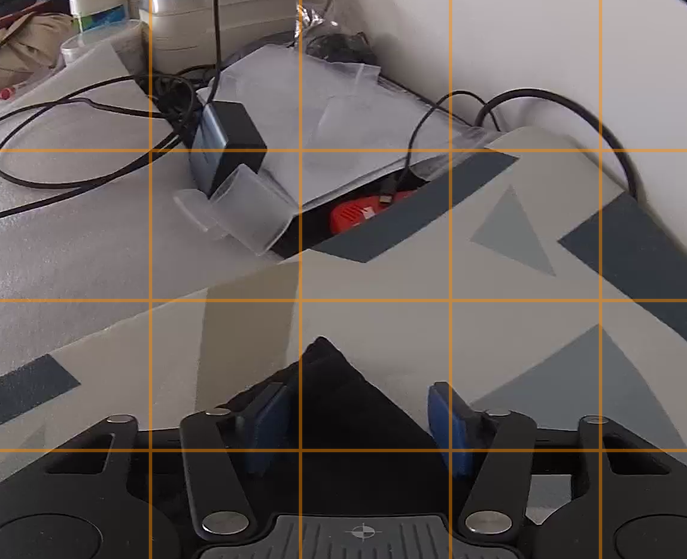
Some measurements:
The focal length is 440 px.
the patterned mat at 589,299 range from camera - 20.6 centimeters
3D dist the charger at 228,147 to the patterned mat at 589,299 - 23.8 centimeters
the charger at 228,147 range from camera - 28.0 centimeters
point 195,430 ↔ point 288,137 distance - 27.6 centimeters
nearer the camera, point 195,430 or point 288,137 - point 195,430
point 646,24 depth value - 22.3 centimeters
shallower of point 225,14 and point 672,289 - point 672,289
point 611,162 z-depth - 28.5 centimeters
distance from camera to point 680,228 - 26.3 centimeters
